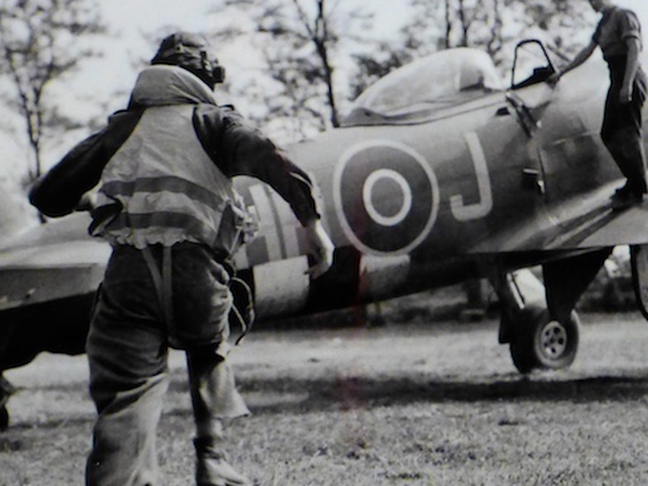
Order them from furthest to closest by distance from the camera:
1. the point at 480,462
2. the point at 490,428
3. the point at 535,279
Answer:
the point at 535,279 → the point at 490,428 → the point at 480,462

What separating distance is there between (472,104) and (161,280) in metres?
6.59

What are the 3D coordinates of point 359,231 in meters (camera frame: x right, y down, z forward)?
(0.28, -0.09, 9.45)

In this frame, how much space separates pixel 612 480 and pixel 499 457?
0.98 metres

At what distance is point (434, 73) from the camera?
1032 cm

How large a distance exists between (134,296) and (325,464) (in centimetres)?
273

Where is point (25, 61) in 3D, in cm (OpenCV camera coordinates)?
(-731, -445, 3039)

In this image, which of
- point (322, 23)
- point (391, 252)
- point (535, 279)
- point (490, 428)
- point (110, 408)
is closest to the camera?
point (110, 408)

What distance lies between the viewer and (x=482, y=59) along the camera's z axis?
10.5 m

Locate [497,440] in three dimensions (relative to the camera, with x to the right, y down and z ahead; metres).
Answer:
(0.99, 1.13, 6.87)

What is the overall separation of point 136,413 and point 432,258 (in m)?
6.31

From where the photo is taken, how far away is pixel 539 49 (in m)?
10.6

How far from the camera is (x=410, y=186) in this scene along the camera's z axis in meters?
9.69

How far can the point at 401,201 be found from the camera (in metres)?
9.66

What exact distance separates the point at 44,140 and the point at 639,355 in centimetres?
2078

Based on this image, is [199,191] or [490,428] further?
[490,428]

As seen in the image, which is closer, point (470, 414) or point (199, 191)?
point (199, 191)

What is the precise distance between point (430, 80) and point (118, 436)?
693 centimetres

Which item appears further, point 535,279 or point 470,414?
point 535,279

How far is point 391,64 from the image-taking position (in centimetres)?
2931

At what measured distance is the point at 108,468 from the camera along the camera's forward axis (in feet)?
12.3

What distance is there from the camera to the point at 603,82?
10.6 m

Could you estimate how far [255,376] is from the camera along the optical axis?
13777 mm
